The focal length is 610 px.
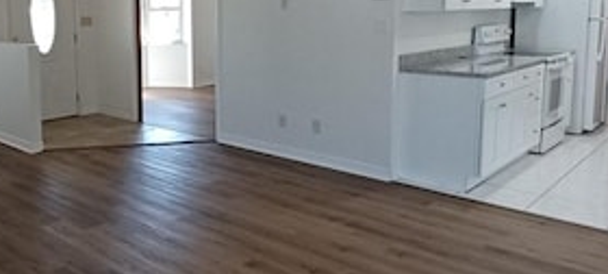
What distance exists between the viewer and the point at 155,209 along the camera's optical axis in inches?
153

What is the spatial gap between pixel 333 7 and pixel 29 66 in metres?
2.64

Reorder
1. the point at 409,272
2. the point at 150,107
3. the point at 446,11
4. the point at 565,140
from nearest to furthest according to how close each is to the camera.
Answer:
the point at 409,272, the point at 446,11, the point at 565,140, the point at 150,107

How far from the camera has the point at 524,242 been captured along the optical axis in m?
3.74

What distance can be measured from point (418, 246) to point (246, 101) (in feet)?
7.91

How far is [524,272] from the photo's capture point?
334 centimetres

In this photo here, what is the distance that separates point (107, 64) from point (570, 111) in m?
4.84

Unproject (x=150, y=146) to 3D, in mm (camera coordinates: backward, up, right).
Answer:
(-5524, -96, -1436)

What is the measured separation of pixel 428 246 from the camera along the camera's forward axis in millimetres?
3575

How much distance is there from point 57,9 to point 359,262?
4.80 meters

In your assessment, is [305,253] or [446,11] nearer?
[305,253]

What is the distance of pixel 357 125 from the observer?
15.9ft

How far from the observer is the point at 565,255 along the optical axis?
3583 mm

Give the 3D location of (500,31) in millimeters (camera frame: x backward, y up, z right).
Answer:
(-6196, 1016, 1787)

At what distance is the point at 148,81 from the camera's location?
30.7 feet

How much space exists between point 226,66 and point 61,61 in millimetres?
2332

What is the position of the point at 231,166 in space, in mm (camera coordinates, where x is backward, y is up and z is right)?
(-4992, -238, -616)

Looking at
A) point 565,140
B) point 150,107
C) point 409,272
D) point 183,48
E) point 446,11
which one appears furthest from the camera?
point 183,48

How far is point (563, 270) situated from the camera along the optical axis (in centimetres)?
339

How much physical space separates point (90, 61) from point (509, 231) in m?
4.96

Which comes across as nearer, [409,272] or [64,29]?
[409,272]

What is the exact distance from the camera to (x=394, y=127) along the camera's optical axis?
4.70 meters
